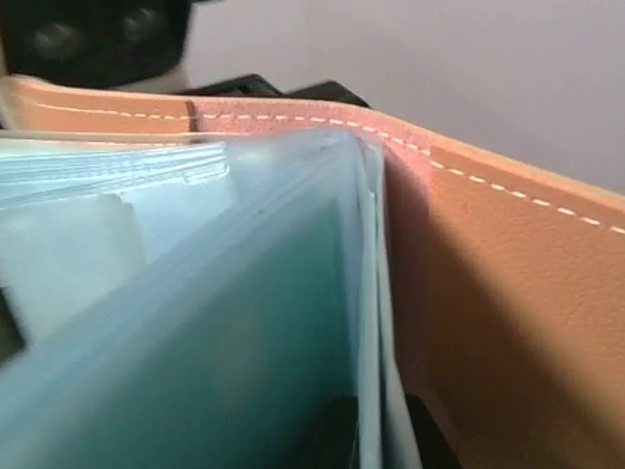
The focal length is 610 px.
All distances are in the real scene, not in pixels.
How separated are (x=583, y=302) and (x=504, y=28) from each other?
0.58 meters

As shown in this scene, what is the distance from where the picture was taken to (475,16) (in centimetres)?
58.2

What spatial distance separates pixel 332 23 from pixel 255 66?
0.08 m

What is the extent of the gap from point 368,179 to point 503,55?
580 millimetres

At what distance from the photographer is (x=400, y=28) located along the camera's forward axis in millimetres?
574

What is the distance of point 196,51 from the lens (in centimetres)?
55.0

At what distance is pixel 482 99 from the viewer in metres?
0.62

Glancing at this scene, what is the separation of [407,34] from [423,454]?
1.834ft

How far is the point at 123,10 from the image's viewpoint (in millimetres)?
136

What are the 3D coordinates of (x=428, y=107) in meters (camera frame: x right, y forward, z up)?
(0.122, 0.618, 0.132)

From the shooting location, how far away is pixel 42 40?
131 mm

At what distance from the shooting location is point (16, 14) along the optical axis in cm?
12.2

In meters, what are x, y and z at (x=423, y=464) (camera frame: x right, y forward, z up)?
(0.013, 0.068, -0.026)

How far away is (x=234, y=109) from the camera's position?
101 millimetres

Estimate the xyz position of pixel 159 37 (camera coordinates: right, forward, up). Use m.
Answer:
(-0.037, 0.148, 0.048)

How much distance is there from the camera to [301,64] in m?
0.57
